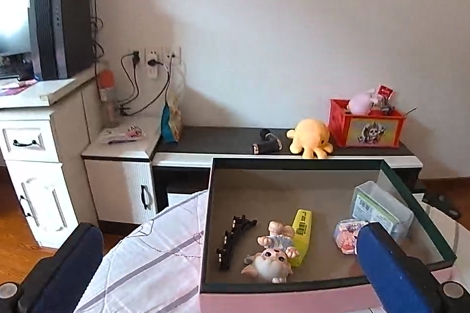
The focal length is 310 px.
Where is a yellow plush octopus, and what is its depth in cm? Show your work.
Position in the image: (309, 138)
Edge pixels: (289, 145), (330, 135)
Size in pixels = sqrt((330 - 289)**2 + (145 - 135)**2) = 42 px
Physical size ~ 18.0 cm
Depth = focal length * physical size / size in pixels = 310 * 18.0 / 42 = 132.9 cm
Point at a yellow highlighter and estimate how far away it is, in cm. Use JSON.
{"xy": [303, 234], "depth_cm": 36.0}
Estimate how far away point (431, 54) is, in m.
1.356
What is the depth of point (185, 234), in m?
0.387
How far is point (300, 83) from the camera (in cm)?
143.6
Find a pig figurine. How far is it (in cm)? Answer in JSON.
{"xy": [273, 254], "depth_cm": 30.5}
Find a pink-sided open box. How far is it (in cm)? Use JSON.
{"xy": [284, 302], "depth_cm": 25.7}
